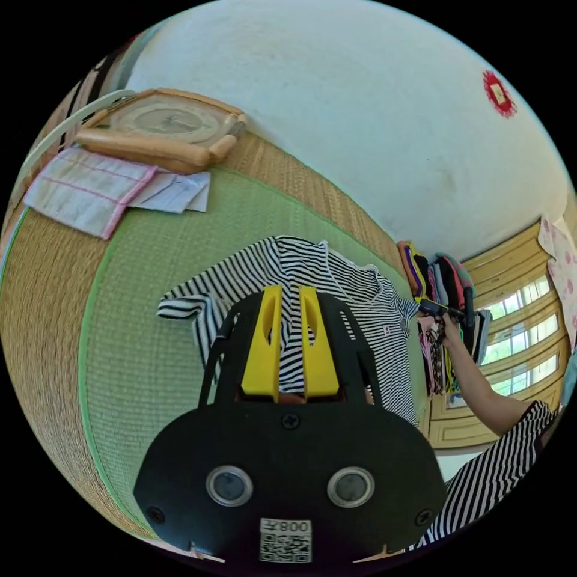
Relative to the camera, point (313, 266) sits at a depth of 34.9 centimeters.
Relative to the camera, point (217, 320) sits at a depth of 19.9 centimeters.
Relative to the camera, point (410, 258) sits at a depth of 89.5 centimeters.
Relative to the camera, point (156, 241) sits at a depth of 18.3 centimeters.
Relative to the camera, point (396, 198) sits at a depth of 65.5 centimeters.
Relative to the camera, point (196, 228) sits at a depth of 22.7 centimeters.
